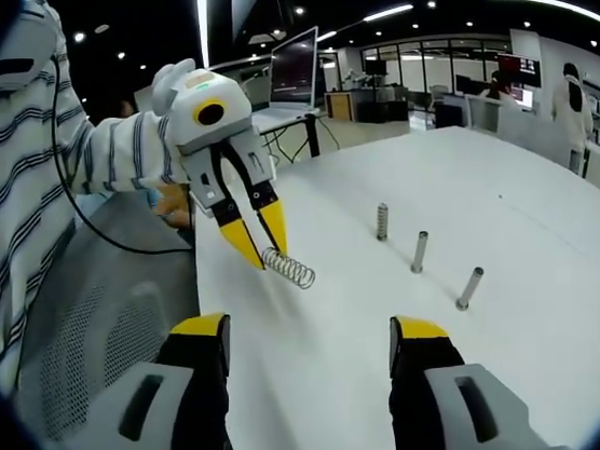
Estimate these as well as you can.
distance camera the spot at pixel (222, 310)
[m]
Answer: 0.26m.
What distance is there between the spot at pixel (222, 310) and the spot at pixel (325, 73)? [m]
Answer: 6.66m.
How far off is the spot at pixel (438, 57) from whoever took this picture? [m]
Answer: 3.71m.
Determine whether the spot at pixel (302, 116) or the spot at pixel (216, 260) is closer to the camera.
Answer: The spot at pixel (216, 260).
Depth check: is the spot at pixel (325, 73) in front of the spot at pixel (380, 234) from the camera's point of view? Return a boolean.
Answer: False
